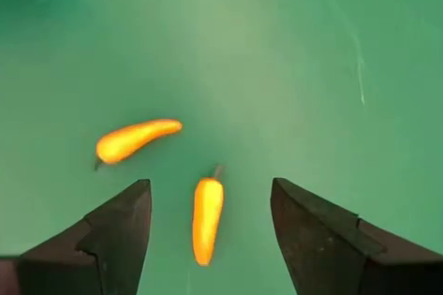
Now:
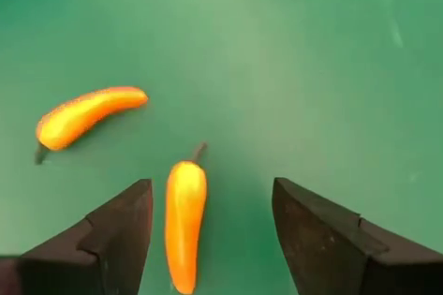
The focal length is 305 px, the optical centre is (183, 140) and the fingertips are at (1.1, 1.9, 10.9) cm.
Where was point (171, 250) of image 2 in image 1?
[196, 237]
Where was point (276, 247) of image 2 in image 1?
[276, 247]
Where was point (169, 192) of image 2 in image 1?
[196, 200]
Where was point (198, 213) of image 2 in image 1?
[216, 215]
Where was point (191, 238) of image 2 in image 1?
[211, 231]
